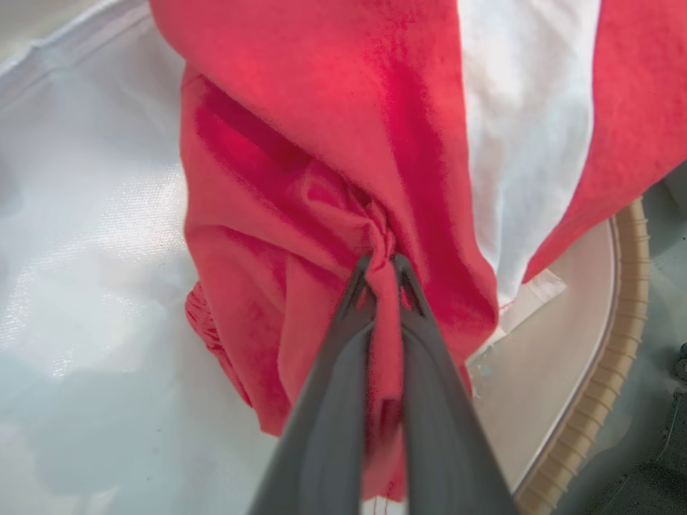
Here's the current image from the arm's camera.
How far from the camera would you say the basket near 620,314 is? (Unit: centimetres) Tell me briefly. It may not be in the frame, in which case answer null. Depth: 12.7 cm.
